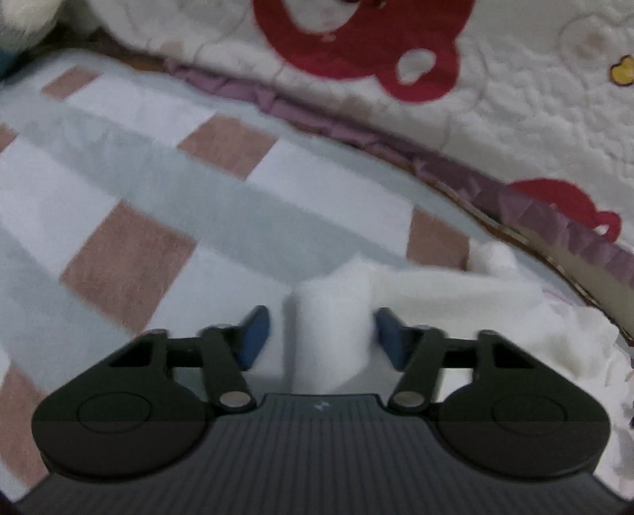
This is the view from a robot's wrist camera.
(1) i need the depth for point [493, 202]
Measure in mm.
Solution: 289 millimetres
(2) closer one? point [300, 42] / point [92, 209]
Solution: point [92, 209]
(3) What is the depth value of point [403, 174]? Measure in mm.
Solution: 286 millimetres
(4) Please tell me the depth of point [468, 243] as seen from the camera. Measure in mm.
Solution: 265 millimetres
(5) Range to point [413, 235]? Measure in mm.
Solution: 244 millimetres
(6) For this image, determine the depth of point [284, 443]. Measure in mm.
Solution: 44 millimetres
